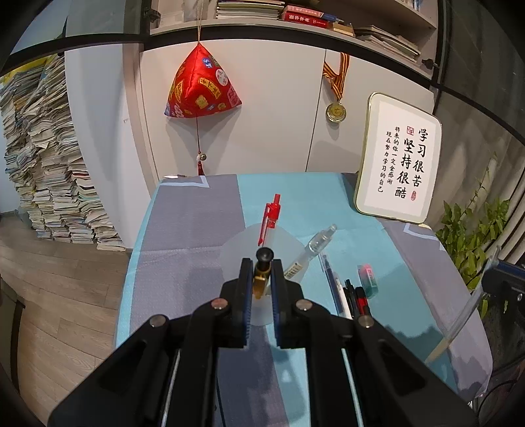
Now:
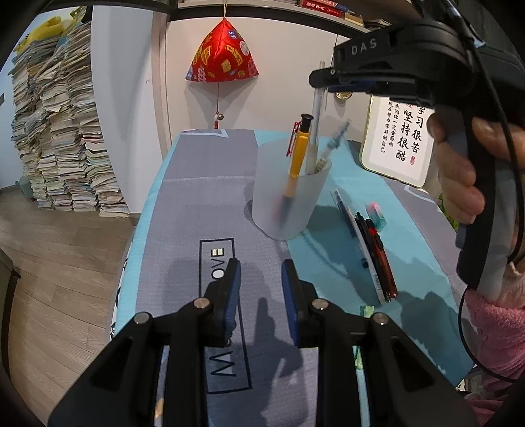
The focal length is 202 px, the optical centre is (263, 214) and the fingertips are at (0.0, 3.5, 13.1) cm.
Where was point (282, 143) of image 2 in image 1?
[254, 230]
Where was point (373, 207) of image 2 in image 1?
[365, 271]
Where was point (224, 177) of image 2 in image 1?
[201, 248]
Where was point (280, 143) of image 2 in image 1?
[252, 229]
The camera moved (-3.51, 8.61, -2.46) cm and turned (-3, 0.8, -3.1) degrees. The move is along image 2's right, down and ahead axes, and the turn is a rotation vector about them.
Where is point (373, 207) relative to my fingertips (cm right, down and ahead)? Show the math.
Same point in image 1: (365, 271)
Lens distortion: too large to triangulate
Depth ≈ 28.1 cm
Right of the camera ≈ 17.0 cm
Down from the camera ≈ -1.1 cm
From the fingertips = (right, down, depth) - fingertips = (17.0, -1.1, 28.1) - (0.0, 3.5, 13.1) = (17.0, -4.6, 15.0) cm
If I closed now, would that point be between the fingertips? no
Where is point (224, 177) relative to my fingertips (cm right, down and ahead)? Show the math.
Same point in image 1: (201, 248)
Lens distortion: small
Corrected for the turn = (201, 248) rotated by (3, -0.8, 3.1) degrees = (197, 234)
Disparity in y = 234 - 177 = 57 px
Pixels from centre = 234 - 214 = 20 px
Depth = (focal length × move down - pixels from centre × move ahead) / disparity = (202 × 8.61 - 20 × (-2.46)) / 57 = (1739.22 - (-49.2)) / 57 = 1788.42 / 57 = 31.4 cm
Right of the camera ≈ -6.3 cm
Down from the camera ≈ -5.9 cm
From the fingertips = (right, down, depth) - fingertips = (-6.3, -5.9, 31.4) - (0.0, 3.5, 13.1) = (-6.3, -9.4, 18.3) cm
If I closed now, would that point be between the fingertips? no
